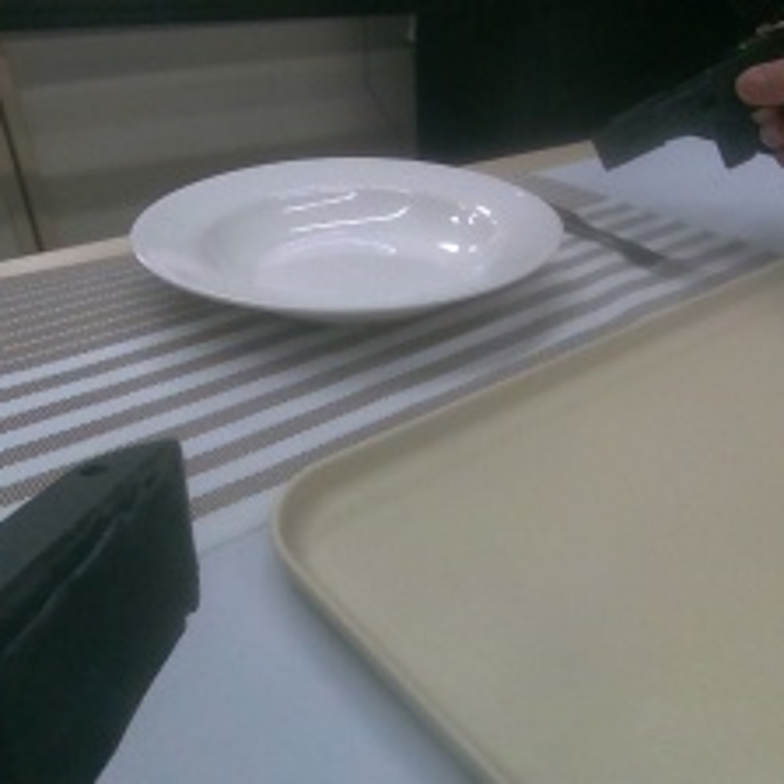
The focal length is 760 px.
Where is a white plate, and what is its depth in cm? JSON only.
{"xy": [337, 236], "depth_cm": 43.9}
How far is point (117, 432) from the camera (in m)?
0.284
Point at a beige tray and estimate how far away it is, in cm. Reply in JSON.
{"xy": [600, 554], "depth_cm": 23.7}
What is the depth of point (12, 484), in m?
0.257
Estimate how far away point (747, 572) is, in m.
0.233
